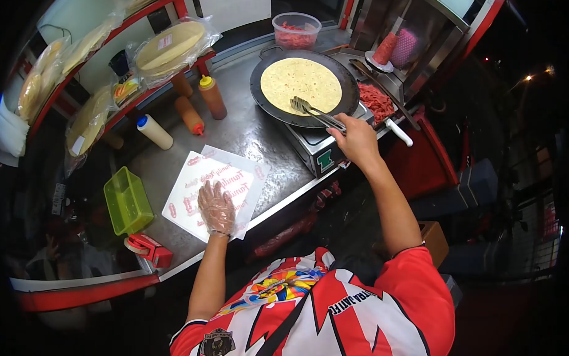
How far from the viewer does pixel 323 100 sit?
1.692 feet

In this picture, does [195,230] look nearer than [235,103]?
Yes

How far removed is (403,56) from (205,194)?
3.189 feet

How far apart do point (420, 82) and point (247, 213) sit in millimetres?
868

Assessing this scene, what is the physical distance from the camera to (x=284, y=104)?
0.497 metres

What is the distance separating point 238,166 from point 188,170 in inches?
7.15

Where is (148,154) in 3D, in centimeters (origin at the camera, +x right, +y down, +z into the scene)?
(-55.3, -9.7, 62.3)

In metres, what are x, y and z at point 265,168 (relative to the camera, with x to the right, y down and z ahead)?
(-0.061, -0.029, 0.612)

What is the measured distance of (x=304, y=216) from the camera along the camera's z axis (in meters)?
1.037

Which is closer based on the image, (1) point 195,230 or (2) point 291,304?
(2) point 291,304

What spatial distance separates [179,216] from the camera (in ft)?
1.816

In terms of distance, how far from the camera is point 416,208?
1.082 m

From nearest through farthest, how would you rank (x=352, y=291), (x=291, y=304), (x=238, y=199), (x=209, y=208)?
(x=352, y=291) → (x=291, y=304) → (x=209, y=208) → (x=238, y=199)

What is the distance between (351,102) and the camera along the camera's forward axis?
51.3 cm

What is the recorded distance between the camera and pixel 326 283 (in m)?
0.297

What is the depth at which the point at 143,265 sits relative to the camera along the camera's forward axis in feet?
1.563

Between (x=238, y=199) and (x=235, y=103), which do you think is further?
(x=235, y=103)

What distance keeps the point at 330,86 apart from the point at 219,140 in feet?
1.380

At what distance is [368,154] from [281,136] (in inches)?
14.04

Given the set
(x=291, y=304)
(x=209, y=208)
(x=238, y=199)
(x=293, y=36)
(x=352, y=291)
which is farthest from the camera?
(x=293, y=36)

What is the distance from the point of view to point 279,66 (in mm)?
540

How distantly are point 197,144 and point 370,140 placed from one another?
0.574 metres

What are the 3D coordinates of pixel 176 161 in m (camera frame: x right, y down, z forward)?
(-0.400, -0.060, 0.621)
